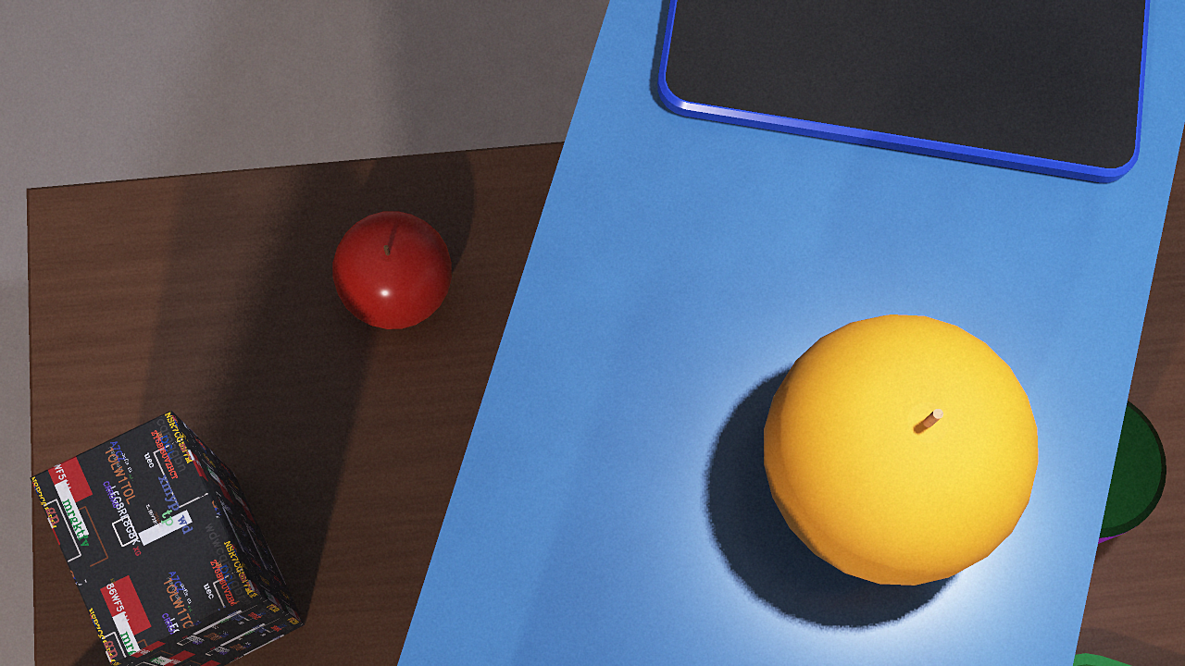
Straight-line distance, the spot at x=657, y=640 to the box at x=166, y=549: thirty-two centimetres.
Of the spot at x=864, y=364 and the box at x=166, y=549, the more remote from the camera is the box at x=166, y=549.
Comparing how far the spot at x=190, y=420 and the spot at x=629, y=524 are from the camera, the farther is the spot at x=190, y=420.
